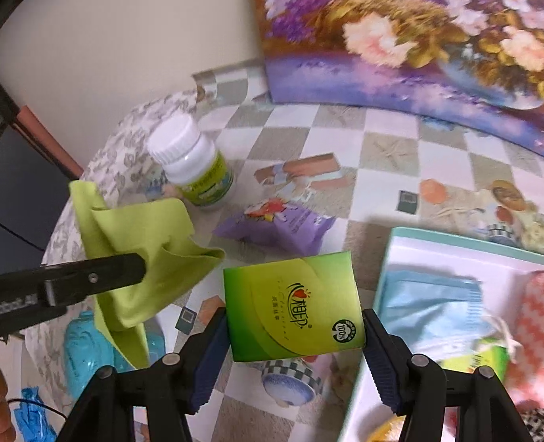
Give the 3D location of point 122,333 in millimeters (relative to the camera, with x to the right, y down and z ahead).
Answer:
(-101, 70, 126)

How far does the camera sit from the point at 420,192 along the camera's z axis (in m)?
0.207

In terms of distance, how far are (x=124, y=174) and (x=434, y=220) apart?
1.529 feet

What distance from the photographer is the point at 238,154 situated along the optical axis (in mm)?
302

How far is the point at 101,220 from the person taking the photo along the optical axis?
129 mm

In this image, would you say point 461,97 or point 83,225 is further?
point 461,97

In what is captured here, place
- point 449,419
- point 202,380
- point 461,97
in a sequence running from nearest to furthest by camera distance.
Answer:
point 202,380
point 449,419
point 461,97

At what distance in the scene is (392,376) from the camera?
0.061 m

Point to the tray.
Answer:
[391,253]

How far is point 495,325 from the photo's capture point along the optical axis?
10.5 centimetres

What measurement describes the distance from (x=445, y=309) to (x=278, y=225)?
0.453 ft

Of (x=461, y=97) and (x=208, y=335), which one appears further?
(x=461, y=97)

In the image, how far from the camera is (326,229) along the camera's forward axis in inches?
8.48

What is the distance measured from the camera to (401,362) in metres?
0.065

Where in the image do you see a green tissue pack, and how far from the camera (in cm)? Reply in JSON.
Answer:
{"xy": [294, 309], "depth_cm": 10.1}

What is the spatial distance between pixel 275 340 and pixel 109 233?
0.120 metres

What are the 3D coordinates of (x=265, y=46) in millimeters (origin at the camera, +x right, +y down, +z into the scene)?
(-14, -242, 273)

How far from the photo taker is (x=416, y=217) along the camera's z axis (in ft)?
0.644

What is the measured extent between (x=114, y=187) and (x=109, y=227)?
310 mm
